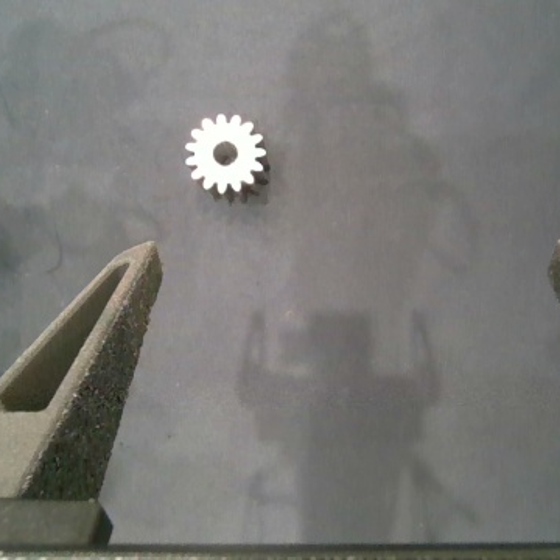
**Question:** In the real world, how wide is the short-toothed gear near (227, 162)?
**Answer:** 46 millimeters.

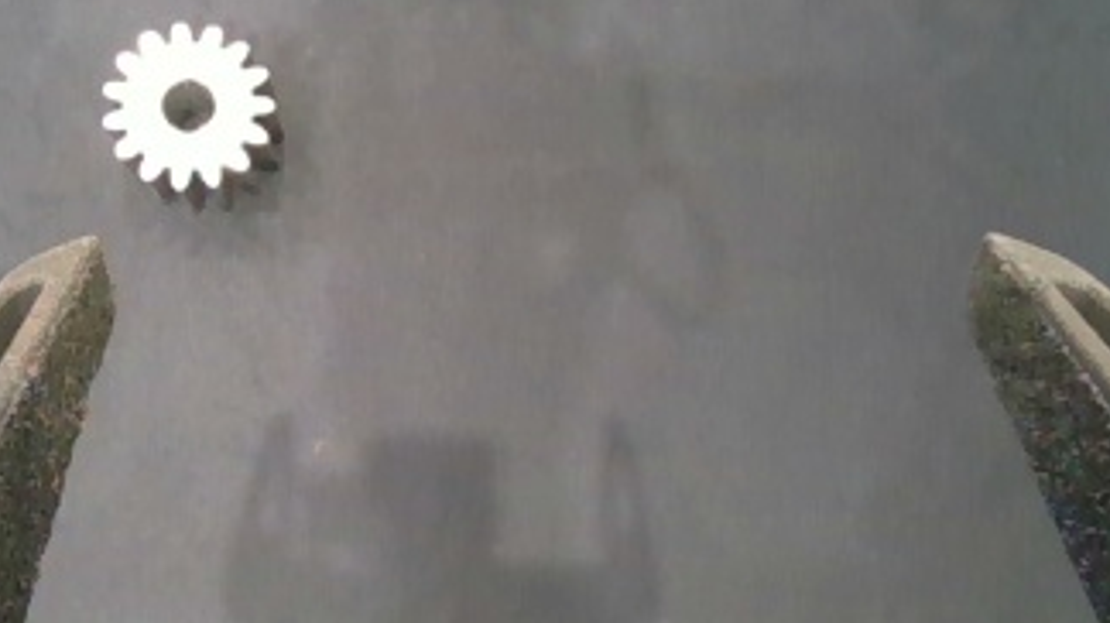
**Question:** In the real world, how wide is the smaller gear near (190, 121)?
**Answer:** 46 millimeters.

